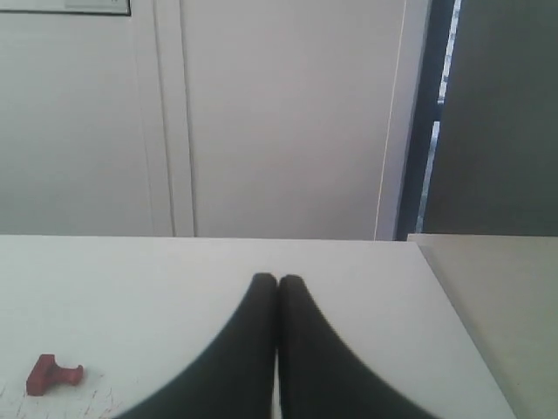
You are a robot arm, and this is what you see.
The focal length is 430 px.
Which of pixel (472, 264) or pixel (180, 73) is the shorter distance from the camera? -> pixel (472, 264)
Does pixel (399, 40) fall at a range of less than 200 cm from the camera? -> Yes.
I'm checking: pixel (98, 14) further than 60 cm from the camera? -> Yes.
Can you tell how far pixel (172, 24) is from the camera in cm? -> 90.6
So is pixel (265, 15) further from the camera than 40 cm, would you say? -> Yes.
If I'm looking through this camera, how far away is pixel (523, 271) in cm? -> 73.5
